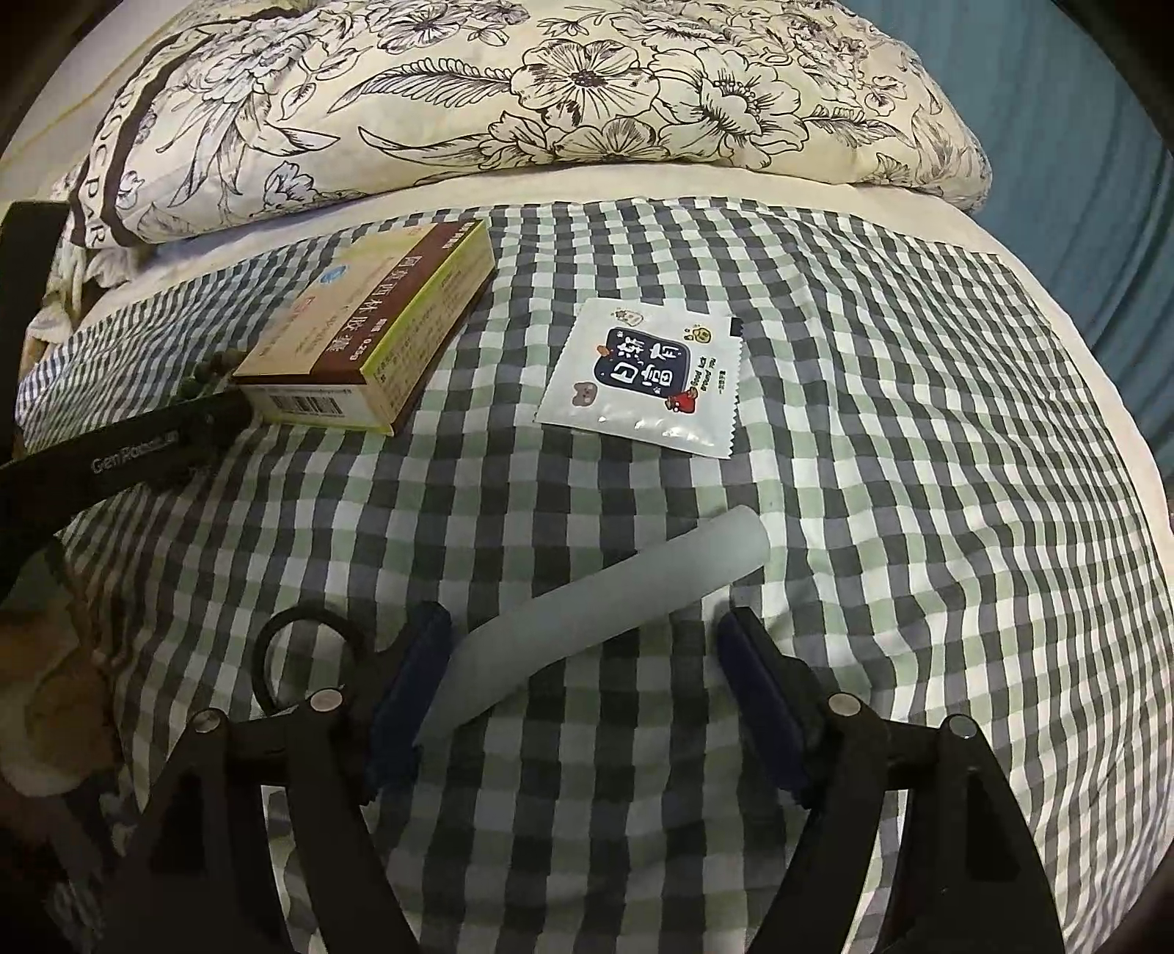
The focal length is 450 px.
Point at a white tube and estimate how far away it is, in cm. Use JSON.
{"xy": [666, 577], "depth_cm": 11.1}
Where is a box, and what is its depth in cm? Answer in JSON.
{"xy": [344, 359], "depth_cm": 12.4}
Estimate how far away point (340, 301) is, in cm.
14.4
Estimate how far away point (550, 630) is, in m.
0.11
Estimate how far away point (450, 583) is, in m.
0.12
